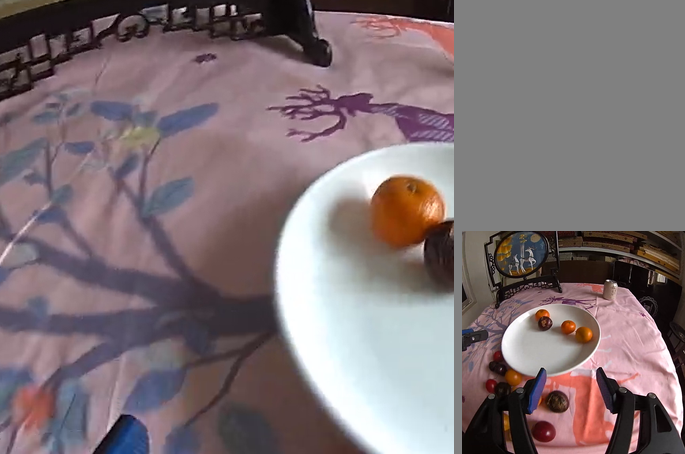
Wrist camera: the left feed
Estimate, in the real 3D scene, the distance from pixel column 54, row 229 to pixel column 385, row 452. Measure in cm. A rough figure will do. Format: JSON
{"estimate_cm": 25}

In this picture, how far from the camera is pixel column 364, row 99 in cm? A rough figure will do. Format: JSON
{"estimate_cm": 43}

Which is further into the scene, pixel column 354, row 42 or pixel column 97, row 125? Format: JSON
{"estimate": "pixel column 354, row 42"}

